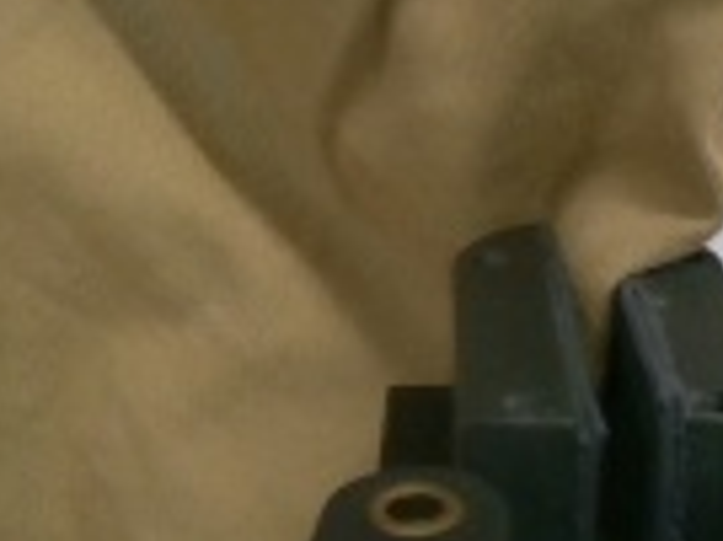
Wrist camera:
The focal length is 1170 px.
- What depth does the camera see the tan cloth located at (141,99) at?
a: 113 mm
b: 29 mm
c: 72 mm
d: 46 mm
- a
- What depth does the camera see point (431,441) at?
a: 13 mm
b: 24 mm
c: 84 mm
d: 45 mm
- c
- What depth does the camera see point (195,50) at?
a: 108 mm
b: 394 mm
c: 754 mm
d: 206 mm
- a
- What depth does the camera see point (40,345) at?
a: 119 mm
b: 62 mm
c: 33 mm
- a
- What depth does the camera see point (570,56) at?
a: 384 mm
b: 92 mm
c: 188 mm
d: 785 mm
- b
- What depth does the camera see point (222,270) at?
a: 112 mm
b: 58 mm
- a
